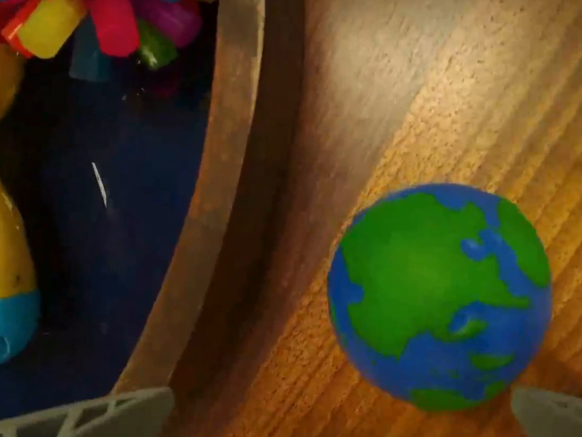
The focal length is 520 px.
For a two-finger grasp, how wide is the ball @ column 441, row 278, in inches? 2.2 inches
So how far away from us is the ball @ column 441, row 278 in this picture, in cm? 12.0 centimetres
